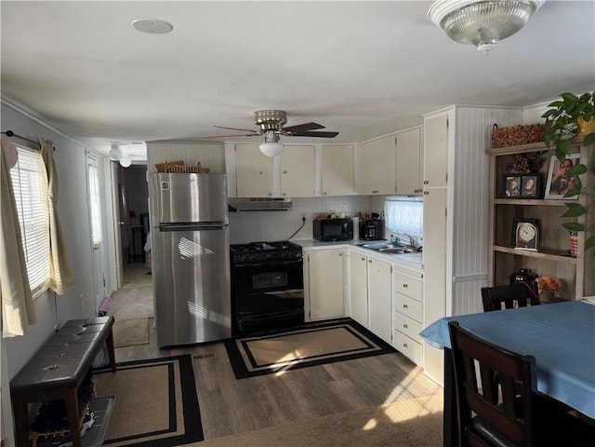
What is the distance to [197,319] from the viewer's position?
13.6 ft

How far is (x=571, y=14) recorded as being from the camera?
143 centimetres

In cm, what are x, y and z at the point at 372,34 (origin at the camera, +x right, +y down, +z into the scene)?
(30, -75, 156)

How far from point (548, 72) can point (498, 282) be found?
5.42 feet

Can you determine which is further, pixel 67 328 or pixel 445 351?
pixel 67 328

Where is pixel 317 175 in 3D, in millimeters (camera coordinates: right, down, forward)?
(251, -601, 4910)

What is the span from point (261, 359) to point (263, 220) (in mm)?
1851

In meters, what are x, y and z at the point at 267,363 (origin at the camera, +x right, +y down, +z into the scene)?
(-0.28, 1.32, 3.69)

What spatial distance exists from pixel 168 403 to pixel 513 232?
295cm

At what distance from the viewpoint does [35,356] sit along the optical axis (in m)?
2.66

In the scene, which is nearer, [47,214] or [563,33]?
[563,33]

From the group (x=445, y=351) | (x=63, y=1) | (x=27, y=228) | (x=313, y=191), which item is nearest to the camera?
(x=63, y=1)

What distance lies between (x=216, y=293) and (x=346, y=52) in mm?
3072

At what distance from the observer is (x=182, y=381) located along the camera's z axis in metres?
3.38

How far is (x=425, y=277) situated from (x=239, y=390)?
5.97 feet

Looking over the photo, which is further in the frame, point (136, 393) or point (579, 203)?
point (136, 393)

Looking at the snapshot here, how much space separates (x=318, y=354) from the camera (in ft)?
12.7

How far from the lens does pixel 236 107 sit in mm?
2811

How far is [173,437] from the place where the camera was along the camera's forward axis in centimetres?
262

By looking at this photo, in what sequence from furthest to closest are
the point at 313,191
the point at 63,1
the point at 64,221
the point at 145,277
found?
the point at 145,277
the point at 313,191
the point at 64,221
the point at 63,1

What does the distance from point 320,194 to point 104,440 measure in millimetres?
3344

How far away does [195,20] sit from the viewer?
140cm

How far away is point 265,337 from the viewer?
4316 mm
